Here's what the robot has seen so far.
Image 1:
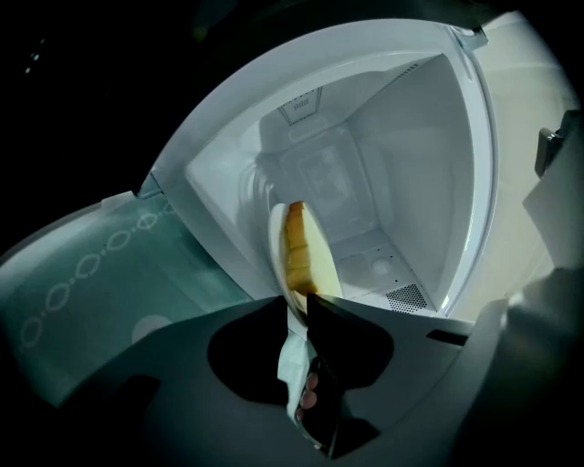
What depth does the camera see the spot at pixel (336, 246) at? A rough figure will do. about 0.37 m
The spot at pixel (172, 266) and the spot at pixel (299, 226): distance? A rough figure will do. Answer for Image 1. about 0.11 m
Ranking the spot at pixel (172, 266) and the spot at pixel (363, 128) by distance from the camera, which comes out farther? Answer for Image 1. the spot at pixel (363, 128)
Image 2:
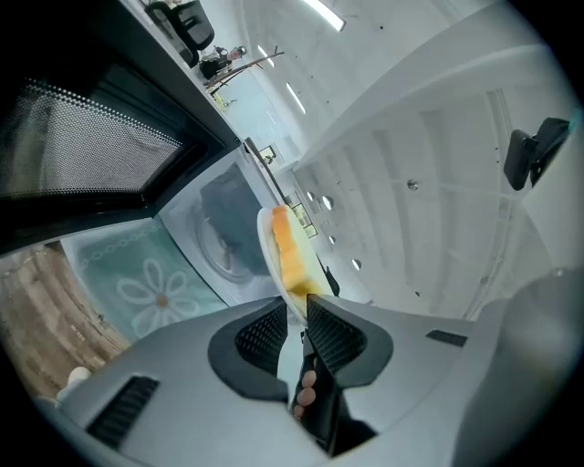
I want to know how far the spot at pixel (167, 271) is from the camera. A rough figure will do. about 0.21 m
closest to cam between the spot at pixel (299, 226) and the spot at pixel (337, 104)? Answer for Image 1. the spot at pixel (299, 226)
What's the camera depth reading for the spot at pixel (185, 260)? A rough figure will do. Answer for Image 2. about 0.27 m
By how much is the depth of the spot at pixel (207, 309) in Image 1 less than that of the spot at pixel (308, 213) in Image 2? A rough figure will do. 7.00 m
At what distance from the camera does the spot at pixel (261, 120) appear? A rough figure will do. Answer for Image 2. about 3.93 m
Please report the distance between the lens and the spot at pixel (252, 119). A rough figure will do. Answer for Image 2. about 3.82 m
